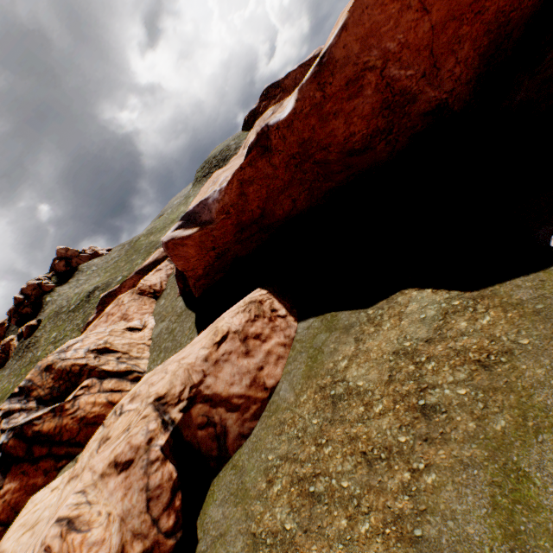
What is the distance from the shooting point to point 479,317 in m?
8.62

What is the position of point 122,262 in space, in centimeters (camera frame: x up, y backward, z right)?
(285, -5519, -3078)

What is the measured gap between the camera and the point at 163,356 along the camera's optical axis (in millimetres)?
21312

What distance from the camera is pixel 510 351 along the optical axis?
299 inches

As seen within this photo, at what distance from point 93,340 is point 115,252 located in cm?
4847

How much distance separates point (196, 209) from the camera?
65.7 feet

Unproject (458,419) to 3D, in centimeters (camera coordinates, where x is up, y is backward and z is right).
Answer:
(-381, -738, 485)

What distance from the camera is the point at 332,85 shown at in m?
13.4

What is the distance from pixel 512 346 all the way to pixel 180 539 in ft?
39.4

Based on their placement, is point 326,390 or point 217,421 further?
point 217,421

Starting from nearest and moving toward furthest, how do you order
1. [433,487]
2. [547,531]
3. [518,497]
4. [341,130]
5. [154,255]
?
[547,531], [518,497], [433,487], [341,130], [154,255]

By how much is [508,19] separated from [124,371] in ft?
103

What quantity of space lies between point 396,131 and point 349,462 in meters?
16.5

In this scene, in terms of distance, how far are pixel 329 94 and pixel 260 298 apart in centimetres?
1084

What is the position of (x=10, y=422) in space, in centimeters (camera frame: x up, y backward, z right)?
(-939, -1772, -1703)

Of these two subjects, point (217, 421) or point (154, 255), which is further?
point (154, 255)

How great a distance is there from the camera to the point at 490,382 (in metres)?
7.44

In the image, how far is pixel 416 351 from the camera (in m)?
9.22

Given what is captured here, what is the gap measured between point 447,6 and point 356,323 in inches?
601

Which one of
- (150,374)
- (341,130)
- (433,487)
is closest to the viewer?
(433,487)

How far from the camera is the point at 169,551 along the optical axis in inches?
356

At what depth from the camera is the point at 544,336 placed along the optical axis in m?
7.31

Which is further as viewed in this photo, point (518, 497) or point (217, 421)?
point (217, 421)
